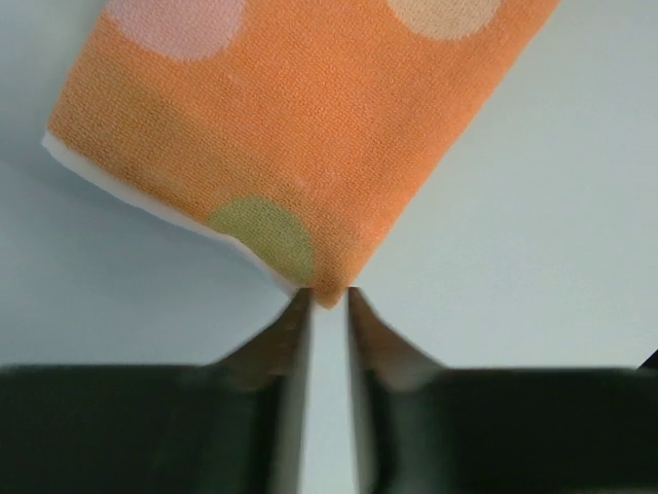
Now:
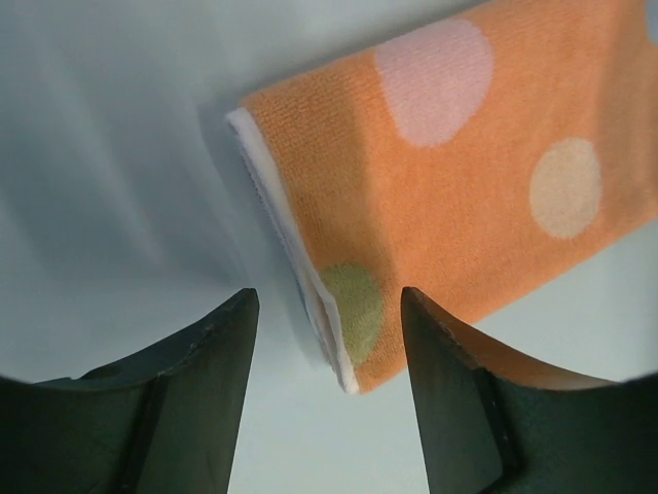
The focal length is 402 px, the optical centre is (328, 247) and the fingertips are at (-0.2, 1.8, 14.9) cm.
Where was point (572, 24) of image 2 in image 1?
out of view
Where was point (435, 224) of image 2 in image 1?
[297, 114]
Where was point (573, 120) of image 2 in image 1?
out of view
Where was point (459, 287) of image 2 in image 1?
[371, 159]
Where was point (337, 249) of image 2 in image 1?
[209, 195]
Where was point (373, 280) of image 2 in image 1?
[271, 201]
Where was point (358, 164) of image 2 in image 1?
[155, 113]
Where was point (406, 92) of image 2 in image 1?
[144, 18]
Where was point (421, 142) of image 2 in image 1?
[208, 50]
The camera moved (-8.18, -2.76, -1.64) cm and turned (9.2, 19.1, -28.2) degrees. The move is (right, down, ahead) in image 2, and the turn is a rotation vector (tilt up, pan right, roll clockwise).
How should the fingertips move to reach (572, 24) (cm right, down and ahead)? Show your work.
Match in image 1: out of view, so can't triangulate
Estimated depth ≈ 14.9 cm
Right of the camera ≈ 9.2 cm
Down from the camera ≈ -8.4 cm
From the fingertips = (right, down, depth) - fingertips = (9.2, -8.4, 14.9) - (-0.2, 1.8, 14.9) = (9.4, -10.2, 0.0) cm
Between the fingers? no
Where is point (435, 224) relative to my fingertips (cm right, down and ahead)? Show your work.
Match in image 1: (297, 114)
Lens distortion: small
Corrected for the turn = (297, 114) rotated by (-9.2, -19.1, 28.2) degrees = (218, 144)
Shift in x = 218 - 435 = -217 px
Pixels from centre = 218 - 328 = -110 px
Depth = (focal length × move right - pixels from centre × move ahead) / shift = (402 × (-8.18) - (-110) × (-1.64)) / (-217) = (-3288.36 - 180.4) / (-217) = -3468.76 / (-217) = 16.0 cm
Right of the camera = (x - centre x) × depth / focal length = (435 - 328) × 16.0 / 402 = 4.3 cm
Down from the camera = (y - centre y) × depth / focal length = (224 - 247) × 16.0 / 402 = -0.9 cm
From the fingertips = (right, down, depth) - fingertips = (4.3, -0.9, 16.0) - (-0.2, 1.8, 14.9) = (4.5, -2.7, 1.1) cm
Between the fingers? no
